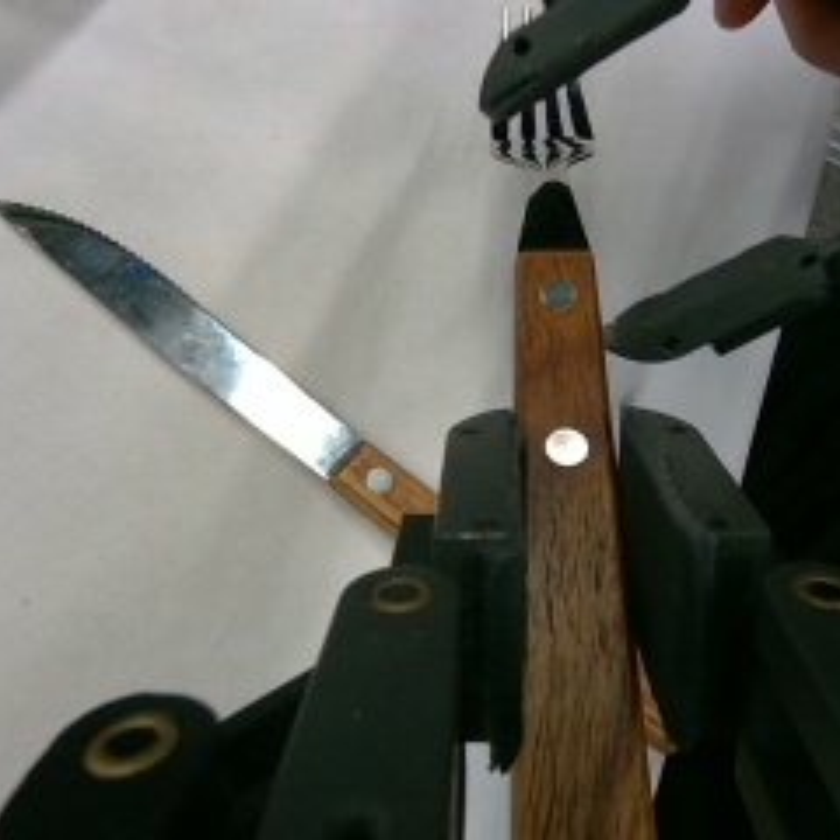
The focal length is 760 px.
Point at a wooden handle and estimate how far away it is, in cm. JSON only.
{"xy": [372, 481], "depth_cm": 17.5}
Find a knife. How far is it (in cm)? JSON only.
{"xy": [152, 306], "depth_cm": 18.1}
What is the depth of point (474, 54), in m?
0.23
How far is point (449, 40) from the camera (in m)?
0.23
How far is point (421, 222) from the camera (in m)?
0.21
